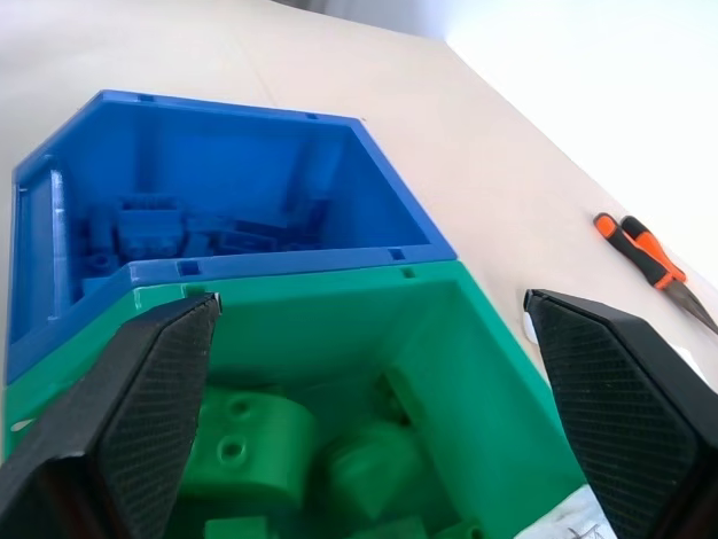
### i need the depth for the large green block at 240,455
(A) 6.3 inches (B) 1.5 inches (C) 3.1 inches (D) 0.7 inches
A

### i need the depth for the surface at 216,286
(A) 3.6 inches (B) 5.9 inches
B

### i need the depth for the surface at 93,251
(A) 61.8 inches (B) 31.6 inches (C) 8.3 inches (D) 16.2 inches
C

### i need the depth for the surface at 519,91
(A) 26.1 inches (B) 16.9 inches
A

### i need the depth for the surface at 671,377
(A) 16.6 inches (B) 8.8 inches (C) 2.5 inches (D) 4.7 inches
C

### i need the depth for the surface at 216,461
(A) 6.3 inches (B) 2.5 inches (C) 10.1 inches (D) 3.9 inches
A

